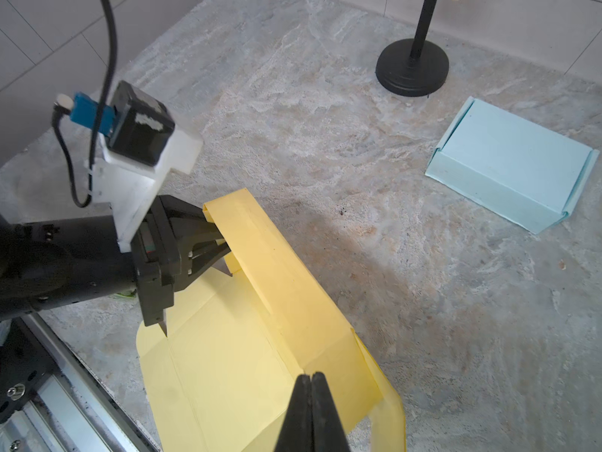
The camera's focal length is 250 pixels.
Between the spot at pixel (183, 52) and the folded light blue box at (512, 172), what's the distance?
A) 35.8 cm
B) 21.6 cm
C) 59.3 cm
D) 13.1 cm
C
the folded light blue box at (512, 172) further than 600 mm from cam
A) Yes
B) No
B
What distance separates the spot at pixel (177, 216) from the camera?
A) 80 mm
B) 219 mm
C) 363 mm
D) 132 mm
B
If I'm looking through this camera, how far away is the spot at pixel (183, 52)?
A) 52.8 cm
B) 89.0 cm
A
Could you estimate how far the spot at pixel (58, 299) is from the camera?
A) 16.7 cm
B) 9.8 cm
A
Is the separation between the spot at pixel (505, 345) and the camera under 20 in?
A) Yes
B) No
A
